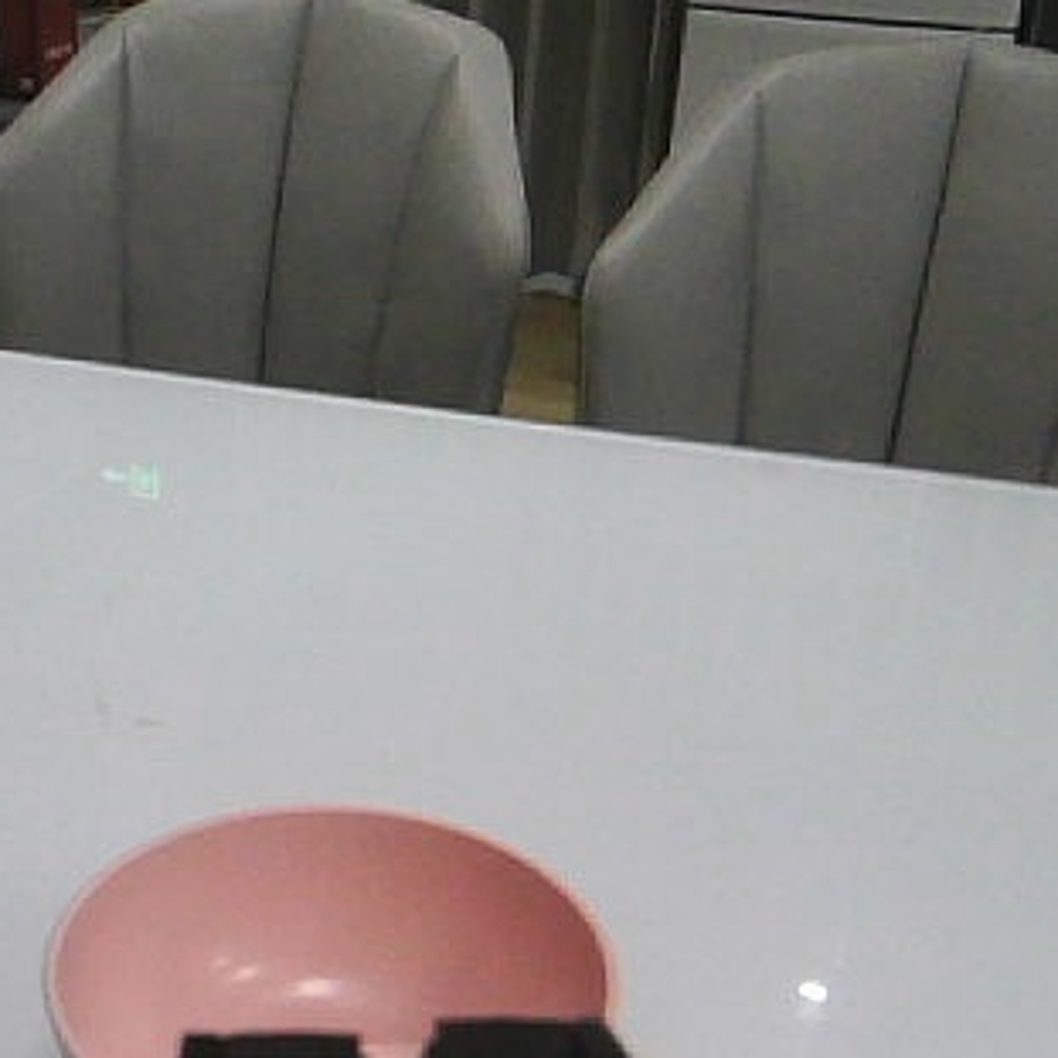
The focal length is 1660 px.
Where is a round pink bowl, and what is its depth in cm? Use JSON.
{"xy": [362, 923], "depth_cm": 45.2}
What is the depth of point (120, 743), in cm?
59.6
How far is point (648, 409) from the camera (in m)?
1.19
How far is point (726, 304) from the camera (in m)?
1.19
